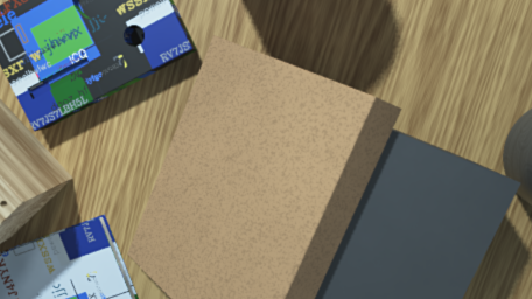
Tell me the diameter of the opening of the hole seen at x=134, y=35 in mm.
about 14 mm
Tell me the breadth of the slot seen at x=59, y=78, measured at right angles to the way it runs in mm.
about 8 mm
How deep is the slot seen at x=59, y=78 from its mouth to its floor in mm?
about 4 mm
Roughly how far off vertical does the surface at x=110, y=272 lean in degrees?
about 90 degrees
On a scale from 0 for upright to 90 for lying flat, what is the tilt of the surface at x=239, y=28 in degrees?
about 90 degrees
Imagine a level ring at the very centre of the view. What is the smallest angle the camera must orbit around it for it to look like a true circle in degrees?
about 8 degrees
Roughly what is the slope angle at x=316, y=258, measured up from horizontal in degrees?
about 50 degrees
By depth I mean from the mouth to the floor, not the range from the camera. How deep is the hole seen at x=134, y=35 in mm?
about 17 mm
